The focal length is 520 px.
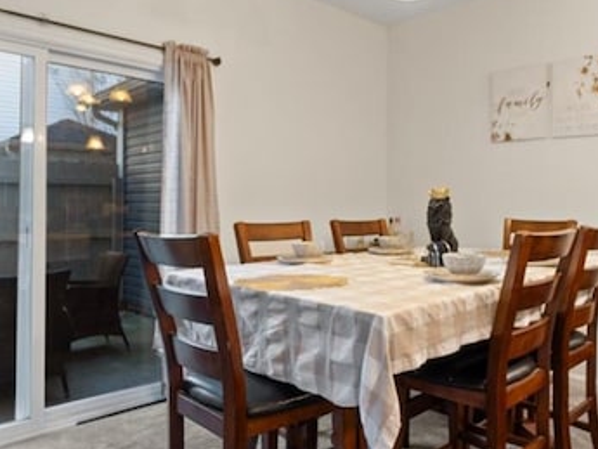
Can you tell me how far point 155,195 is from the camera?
3151mm

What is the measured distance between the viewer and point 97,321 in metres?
3.05

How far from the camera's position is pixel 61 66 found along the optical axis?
2861mm

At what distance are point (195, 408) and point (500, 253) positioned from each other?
165 cm

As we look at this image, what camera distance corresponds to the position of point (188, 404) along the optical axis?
1522 mm

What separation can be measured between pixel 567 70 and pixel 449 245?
6.08 ft

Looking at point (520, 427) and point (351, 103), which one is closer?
point (520, 427)

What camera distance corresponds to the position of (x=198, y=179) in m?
3.06

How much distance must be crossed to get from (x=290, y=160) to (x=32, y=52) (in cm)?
164

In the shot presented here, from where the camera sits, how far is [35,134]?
2.74m

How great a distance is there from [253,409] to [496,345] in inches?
26.5

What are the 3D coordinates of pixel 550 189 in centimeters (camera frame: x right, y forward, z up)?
(165, 322, 23)

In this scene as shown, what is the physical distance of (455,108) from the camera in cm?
378

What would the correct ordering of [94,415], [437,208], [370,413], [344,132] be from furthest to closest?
[344,132]
[94,415]
[437,208]
[370,413]

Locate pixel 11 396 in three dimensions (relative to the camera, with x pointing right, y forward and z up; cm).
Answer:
(-141, 278, -85)

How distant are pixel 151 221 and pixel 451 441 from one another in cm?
205

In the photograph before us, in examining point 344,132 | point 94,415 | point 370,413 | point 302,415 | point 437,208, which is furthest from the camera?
point 344,132

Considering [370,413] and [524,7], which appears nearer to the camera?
[370,413]

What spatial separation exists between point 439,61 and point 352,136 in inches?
34.8

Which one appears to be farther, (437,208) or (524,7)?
(524,7)

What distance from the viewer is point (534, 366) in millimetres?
1621

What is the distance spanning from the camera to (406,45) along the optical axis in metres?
4.16

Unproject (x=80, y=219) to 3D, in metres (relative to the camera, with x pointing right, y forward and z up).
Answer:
(-1.15, 2.94, 0.03)
